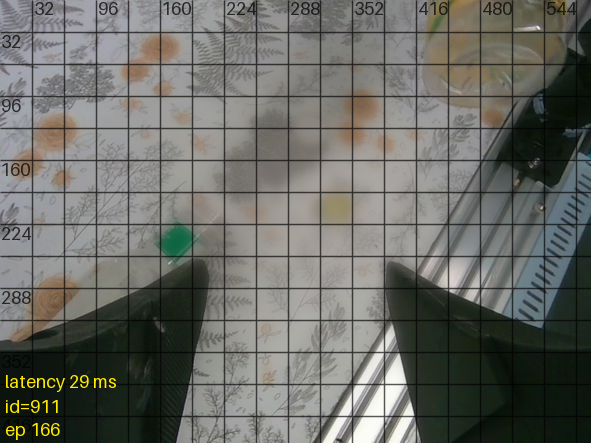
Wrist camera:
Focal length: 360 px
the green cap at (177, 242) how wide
~27 millimetres
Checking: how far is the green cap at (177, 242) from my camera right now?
~293 millimetres
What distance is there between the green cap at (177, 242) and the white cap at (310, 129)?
~191 millimetres
